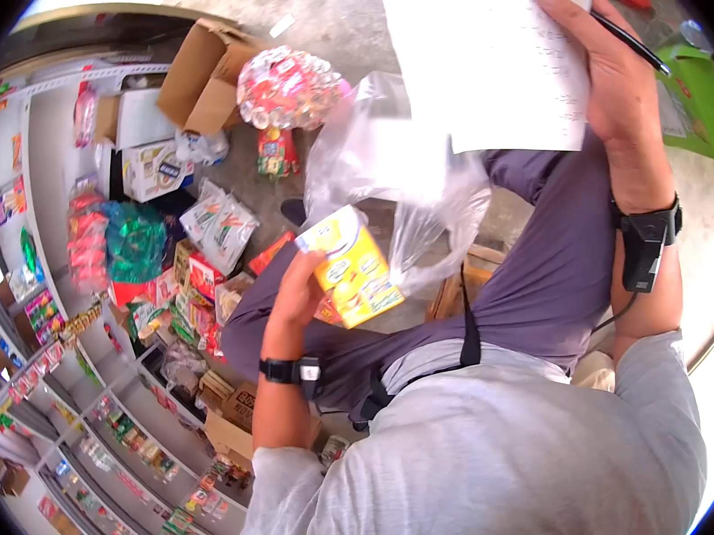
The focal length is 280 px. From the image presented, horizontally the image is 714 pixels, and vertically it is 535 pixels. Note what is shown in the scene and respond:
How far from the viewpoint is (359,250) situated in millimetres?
378

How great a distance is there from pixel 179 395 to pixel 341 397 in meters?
2.198

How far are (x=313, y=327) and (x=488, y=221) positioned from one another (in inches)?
21.44

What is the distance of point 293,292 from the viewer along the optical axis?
377 millimetres

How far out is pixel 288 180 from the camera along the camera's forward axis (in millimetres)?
840

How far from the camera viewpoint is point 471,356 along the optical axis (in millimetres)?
324

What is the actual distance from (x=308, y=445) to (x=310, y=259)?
291mm

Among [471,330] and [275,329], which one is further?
[275,329]

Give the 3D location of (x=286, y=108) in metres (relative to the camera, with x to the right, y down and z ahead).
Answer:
(-0.133, -0.305, 0.450)

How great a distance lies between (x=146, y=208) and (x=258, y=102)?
701 millimetres

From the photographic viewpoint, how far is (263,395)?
14.09 inches

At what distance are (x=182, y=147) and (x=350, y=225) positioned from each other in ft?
2.602

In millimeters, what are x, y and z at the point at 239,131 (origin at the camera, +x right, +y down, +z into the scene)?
(-400, -468, 797)

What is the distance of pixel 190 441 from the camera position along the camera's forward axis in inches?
69.70

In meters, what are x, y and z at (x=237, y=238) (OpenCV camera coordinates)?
(-0.435, -0.108, 0.939)

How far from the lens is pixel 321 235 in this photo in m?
0.381

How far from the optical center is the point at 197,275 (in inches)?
40.86

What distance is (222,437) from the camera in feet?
4.276

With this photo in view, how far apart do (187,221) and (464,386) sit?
1.130 metres
